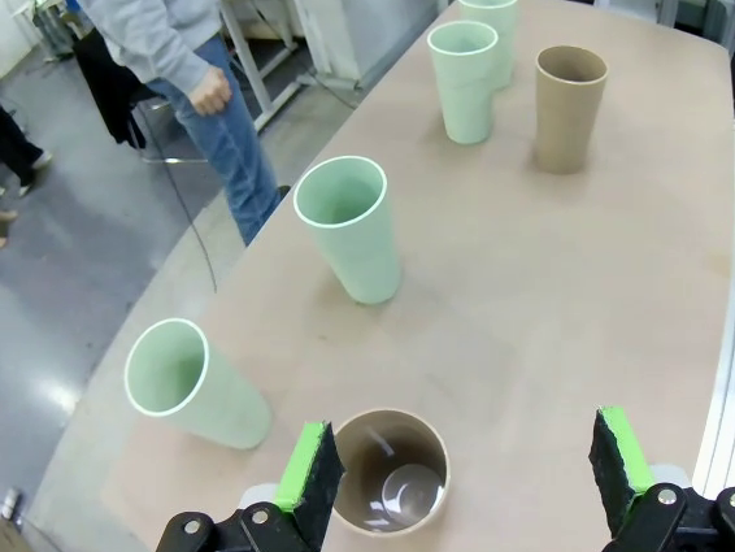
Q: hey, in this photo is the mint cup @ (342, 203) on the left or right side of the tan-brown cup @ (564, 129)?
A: left
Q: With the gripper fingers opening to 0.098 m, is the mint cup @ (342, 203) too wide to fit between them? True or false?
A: false
